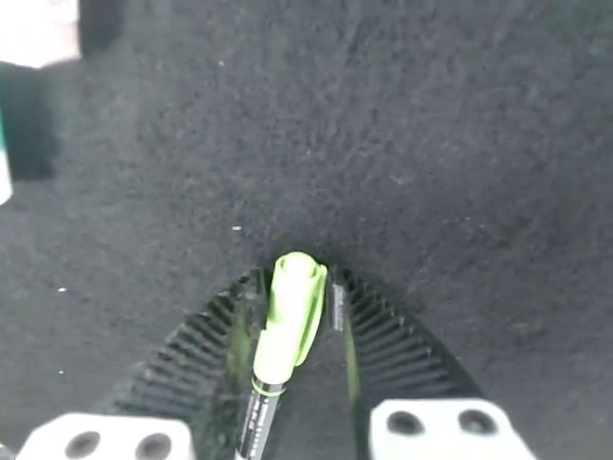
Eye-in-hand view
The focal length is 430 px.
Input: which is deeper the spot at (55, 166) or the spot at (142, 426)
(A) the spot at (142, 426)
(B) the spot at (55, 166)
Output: (B) the spot at (55, 166)
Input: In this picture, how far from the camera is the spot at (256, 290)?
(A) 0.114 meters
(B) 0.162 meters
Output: (A) 0.114 meters
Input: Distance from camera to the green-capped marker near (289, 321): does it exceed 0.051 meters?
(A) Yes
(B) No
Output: (A) Yes
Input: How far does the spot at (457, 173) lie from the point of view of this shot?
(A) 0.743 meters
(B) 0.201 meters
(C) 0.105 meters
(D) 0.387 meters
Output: (C) 0.105 meters
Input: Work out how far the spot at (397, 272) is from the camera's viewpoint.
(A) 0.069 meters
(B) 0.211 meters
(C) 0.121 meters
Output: (C) 0.121 meters
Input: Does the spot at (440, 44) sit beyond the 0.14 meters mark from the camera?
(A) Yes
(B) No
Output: (B) No
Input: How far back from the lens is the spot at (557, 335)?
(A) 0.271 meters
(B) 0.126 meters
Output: (B) 0.126 meters
